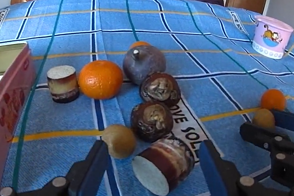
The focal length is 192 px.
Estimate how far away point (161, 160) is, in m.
0.111
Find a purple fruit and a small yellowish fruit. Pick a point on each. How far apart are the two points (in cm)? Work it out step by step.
Purple fruit: pixel (143, 64), depth ≈ 20.1 cm
Small yellowish fruit: pixel (118, 141), depth ≈ 13.6 cm
Difference in the image plane ≈ 6.7 cm
Depth difference = 20.1 − 13.6 = 6.5 cm
Distance = √(difference in the image plane² + depth difference²) = √(6.7² + 6.5²) = 9.3 cm
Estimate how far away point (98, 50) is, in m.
0.285
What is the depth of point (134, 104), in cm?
19.5
